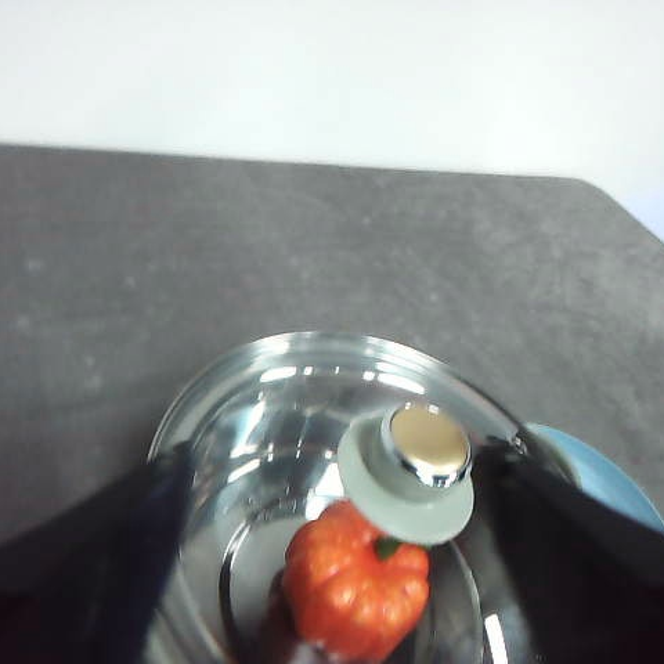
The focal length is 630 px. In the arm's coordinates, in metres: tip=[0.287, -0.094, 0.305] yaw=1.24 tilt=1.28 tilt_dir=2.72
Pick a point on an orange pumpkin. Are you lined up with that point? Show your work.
Orange pumpkin: at (347, 588)
Where the gripper would land if it went straight down: below the image
Error right in the image ≈ 0.058 m
Error up in the image ≈ 0.080 m
Image right, in the arm's axes = (cos(yaw), sin(yaw)) = (cos(1.24), sin(1.24)) = (0.325, 0.946)
Image up, in the arm's axes = (-sin(yaw), cos(yaw)) = (-0.946, 0.325)
Move = error right · image right + error up · image up = 0.058 · (0.325, 0.946) + 0.080 · (-0.946, 0.325) = (-0.057, 0.081) m
Target = tip + move = (0.287, -0.094) + (-0.057, 0.081) = (0.230, -0.013) m
Length of the move = √((-0.057)² + 0.081²) = 0.099 m
Lined up (within 0.02 m)? 0.099 ≥ 0.02, so no
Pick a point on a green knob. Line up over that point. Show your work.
Green knob: at (419, 464)
Where the gripper would land if it went straight down: below the image
Error right in the image ≈ 0.064 m
Error up in the image ≈ 0.090 m
Image right, in the arm's axes = (cos(yaw), sin(yaw)) = (cos(1.24), sin(1.24)) = (0.325, 0.946)
Image up, in the arm's axes = (-sin(yaw), cos(yaw)) = (-0.946, 0.325)
Move = error right · image right + error up · image up = 0.064 · (0.325, 0.946) + 0.090 · (-0.946, 0.325) = (-0.064, 0.090) m
Target = tip + move = (0.287, -0.094) + (-0.064, 0.090) = (0.223, -0.004) m
Length of the move = √((-0.064)² + 0.090²) = 0.110 m
Lined up before the move (within 0.02 m)? 0.110 ≥ 0.02, so no
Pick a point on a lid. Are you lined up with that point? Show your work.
Lid: at (259, 417)
Where the gripper would land if it went straight down: below the image
Error right in the image ≈ 0.002 m
Error up in the image ≈ 0.175 m
Image right, in the arm's axes = (cos(yaw), sin(yaw)) = (cos(1.24), sin(1.24)) = (0.325, 0.946)
Image up, in the arm's axes = (-sin(yaw), cos(yaw)) = (-0.946, 0.325)
Move = error right · image right + error up · image up = 0.002 · (0.325, 0.946) + 0.175 · (-0.946, 0.325) = (-0.165, 0.059) m
Target = tip + move = (0.287, -0.094) + (-0.165, 0.059) = (0.122, -0.035) m
Length of the move = √((-0.165)² + 0.059²) = 0.175 m
Lined up (within 0.02 m)? 0.175 ≥ 0.02, so no
